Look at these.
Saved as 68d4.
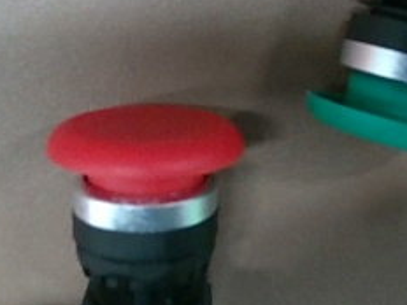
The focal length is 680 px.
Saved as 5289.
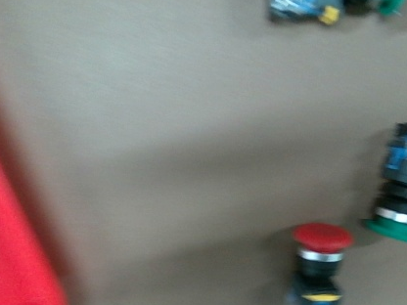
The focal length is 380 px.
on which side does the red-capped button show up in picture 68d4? Left
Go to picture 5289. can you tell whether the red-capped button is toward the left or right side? Right
